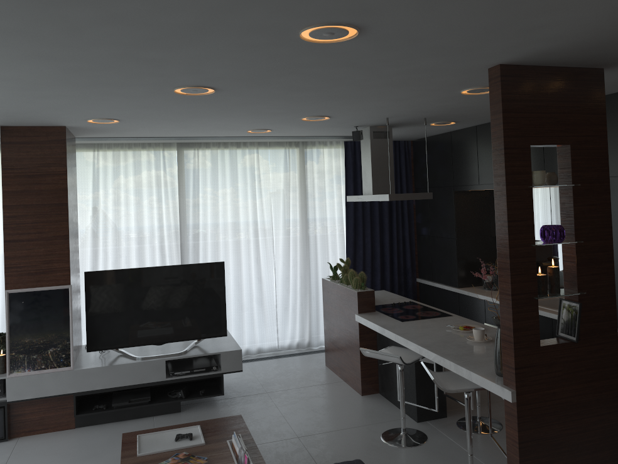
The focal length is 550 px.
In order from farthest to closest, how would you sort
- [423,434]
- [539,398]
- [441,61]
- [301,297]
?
1. [301,297]
2. [423,434]
3. [539,398]
4. [441,61]

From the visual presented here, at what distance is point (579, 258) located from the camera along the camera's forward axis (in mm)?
3198

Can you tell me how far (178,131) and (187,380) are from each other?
2309 mm

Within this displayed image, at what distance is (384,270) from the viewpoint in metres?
7.20

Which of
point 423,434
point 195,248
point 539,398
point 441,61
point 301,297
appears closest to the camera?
point 441,61

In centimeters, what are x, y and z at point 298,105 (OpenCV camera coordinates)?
(-8, -95, 412)

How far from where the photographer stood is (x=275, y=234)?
6.78 meters

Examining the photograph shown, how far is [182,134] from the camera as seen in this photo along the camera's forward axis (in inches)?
219

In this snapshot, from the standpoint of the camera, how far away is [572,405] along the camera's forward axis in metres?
3.22

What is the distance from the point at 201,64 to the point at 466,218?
4370mm

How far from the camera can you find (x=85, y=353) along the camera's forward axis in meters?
5.26

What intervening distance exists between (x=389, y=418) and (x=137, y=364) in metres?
2.19

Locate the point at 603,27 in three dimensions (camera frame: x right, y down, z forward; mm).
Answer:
(1300, -899, 2372)

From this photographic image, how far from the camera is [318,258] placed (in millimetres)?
7008

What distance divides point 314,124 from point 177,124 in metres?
1.26

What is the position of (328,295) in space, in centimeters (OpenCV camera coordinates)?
(21, 67, 602)

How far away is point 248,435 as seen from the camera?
371 centimetres

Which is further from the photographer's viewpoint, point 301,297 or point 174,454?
point 301,297

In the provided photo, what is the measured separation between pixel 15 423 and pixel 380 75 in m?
4.04

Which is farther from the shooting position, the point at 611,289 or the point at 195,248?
the point at 195,248

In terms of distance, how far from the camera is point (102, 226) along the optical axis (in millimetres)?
6245

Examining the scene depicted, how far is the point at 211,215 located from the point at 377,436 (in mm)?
3236

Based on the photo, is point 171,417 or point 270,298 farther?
point 270,298
